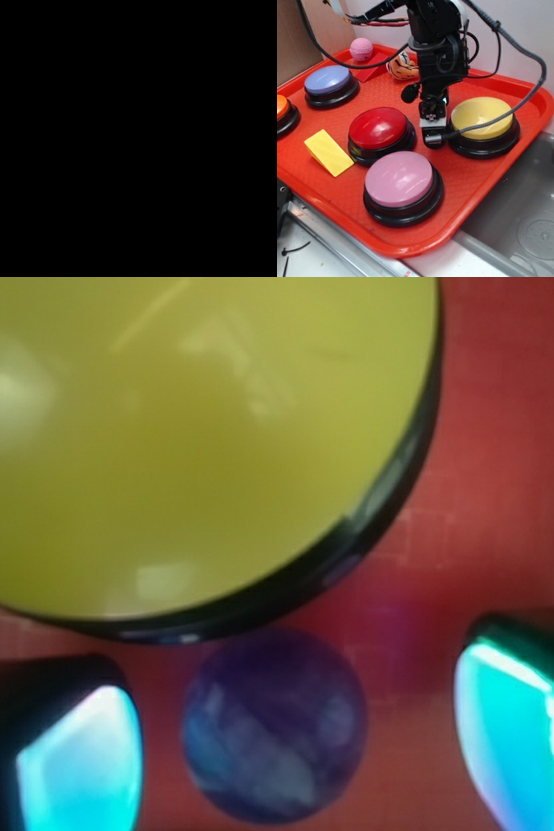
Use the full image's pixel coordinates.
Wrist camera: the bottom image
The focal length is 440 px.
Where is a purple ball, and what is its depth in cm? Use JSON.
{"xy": [274, 726], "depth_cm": 5.2}
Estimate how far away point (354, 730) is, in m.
0.055
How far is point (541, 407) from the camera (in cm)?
8.0
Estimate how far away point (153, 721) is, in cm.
7.4
